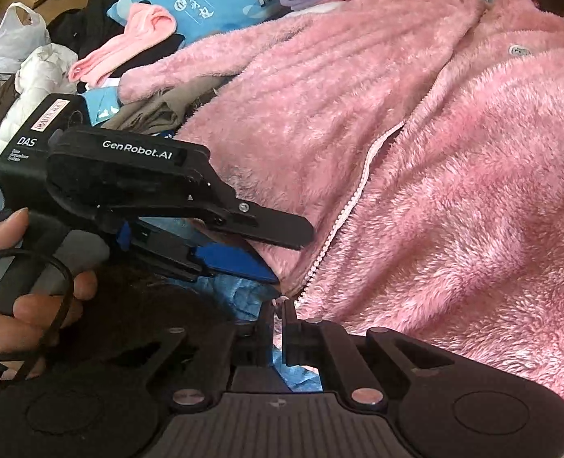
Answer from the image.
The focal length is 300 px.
Could you estimate how far the pink garment at x=131, y=39 is from the camera? Use millimeters.
=> About 581 millimeters
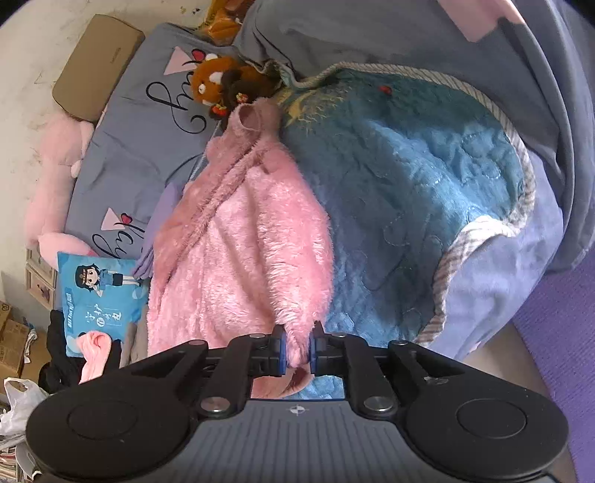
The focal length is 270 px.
Could you estimate how far the brown plush toy at x=212, y=81 is from the camera? Use millimeters.
=> About 549 millimeters
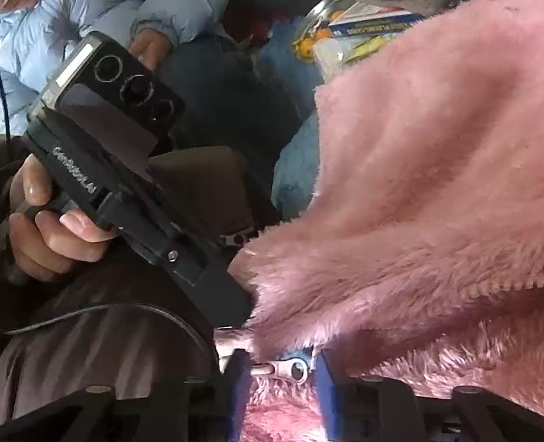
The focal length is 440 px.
Could you estimate how far point x=347, y=350 is from the camera? Use millimeters.
=> About 148 millimeters
